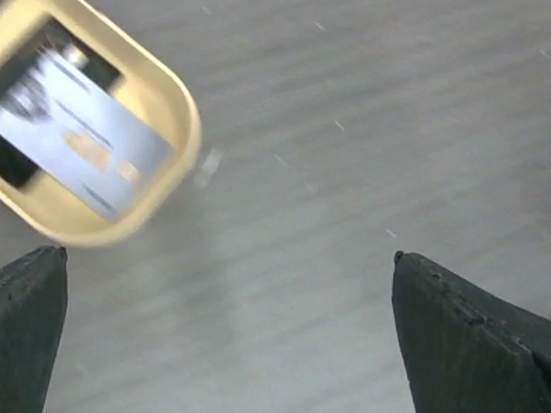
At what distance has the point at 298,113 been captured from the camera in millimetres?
362

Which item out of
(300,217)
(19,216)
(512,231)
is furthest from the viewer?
(512,231)

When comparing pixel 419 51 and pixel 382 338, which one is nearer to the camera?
pixel 382 338

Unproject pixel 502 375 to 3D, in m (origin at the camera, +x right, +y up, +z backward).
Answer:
(0.033, -0.024, -0.091)

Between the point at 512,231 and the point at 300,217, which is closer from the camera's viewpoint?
the point at 300,217

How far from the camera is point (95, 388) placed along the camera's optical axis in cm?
31.6

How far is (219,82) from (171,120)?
0.042 m

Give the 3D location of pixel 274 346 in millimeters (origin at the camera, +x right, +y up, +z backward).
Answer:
(-1, -77, -340)

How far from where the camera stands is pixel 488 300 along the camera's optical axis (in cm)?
10.8

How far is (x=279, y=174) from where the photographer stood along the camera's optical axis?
354 mm

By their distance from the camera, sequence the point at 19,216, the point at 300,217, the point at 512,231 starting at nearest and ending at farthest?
1. the point at 19,216
2. the point at 300,217
3. the point at 512,231

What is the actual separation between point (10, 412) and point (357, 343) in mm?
261

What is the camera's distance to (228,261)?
13.42 inches

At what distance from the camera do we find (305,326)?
0.346 m

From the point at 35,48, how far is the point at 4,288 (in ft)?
0.824

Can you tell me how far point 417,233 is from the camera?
368 mm

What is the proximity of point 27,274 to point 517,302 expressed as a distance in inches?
12.77

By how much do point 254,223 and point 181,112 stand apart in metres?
0.076

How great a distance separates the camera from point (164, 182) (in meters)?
0.330

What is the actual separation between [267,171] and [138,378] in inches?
5.27

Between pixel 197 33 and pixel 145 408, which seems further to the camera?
pixel 197 33

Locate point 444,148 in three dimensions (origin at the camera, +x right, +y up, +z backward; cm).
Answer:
(10.3, 3.6, -37.9)

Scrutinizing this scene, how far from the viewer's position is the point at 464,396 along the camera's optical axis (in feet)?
0.347
